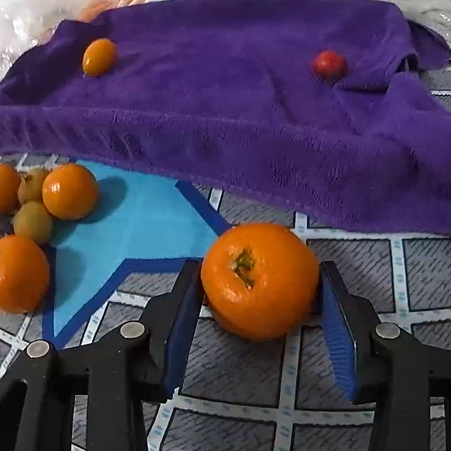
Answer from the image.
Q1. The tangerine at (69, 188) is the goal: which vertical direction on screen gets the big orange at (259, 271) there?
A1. up

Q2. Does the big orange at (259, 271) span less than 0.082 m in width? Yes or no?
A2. Yes

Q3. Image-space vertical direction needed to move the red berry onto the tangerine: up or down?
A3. down

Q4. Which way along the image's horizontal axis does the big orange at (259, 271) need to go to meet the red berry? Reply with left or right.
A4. right

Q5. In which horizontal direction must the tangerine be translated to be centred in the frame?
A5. right

